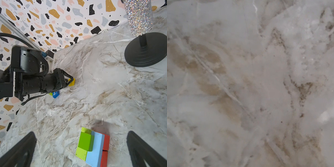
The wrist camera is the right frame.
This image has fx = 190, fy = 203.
- How far into the scene is point (317, 142), counting from the camera, in mm? A rough figure will do. Just the number.
= 107
- Point (257, 1): less than 60 mm from camera? Write 1 for yes and 0 for no.
= 0
- Of point (274, 0) and point (270, 117), which lies nearer to the camera?
= point (270, 117)
- Give the depth of point (232, 47) relative to the camera. Use mm. A rough figure will do. Just the number.
= 130
- Find the distance between point (286, 126) and the camera. Use mm. A rough figure will do. Just the number.
= 111
- For the log: distance between point (286, 126) and point (244, 95), in mm? A rough figure will do. Just the number.
= 32
